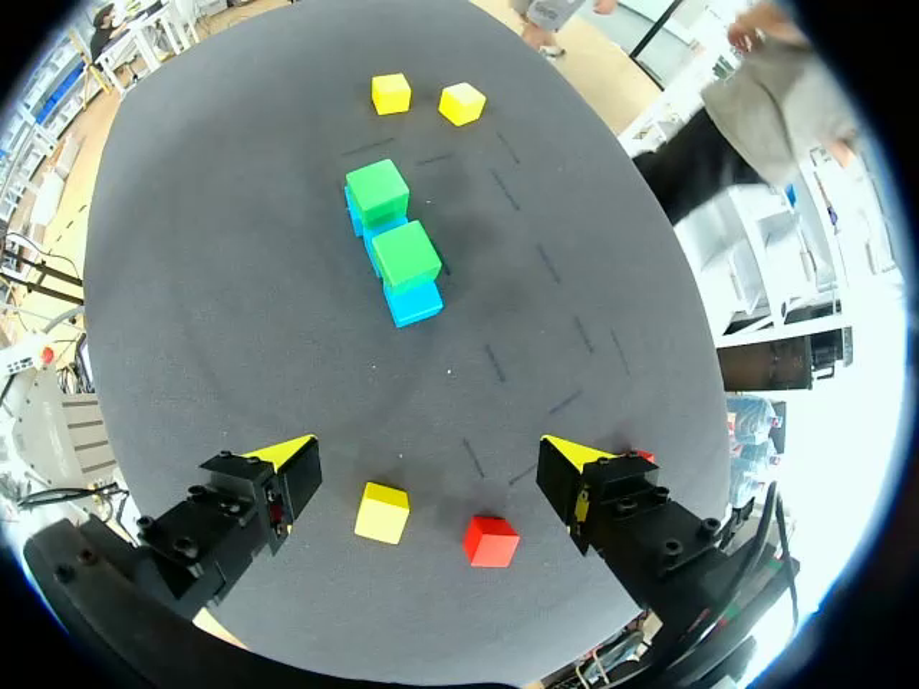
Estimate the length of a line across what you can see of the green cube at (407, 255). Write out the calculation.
True span ~ 3.1 cm
Edges: (380, 267), (433, 246)
Span in pixels = sqrt((433 - 380)**2 + (267 - 246)**2) = 57 px
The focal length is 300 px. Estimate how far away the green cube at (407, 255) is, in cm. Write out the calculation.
Distance from the camera = focal length * true span / span in pixels = 300 * 3.1 / 57 = 16.3 cm
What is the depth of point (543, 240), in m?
0.238
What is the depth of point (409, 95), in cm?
21.5
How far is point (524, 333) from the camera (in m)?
0.225
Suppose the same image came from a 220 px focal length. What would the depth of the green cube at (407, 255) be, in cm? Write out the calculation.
Distance from the camera = focal length * true span / span in pixels = 220 * 3.1 / 57 = 12.0 cm
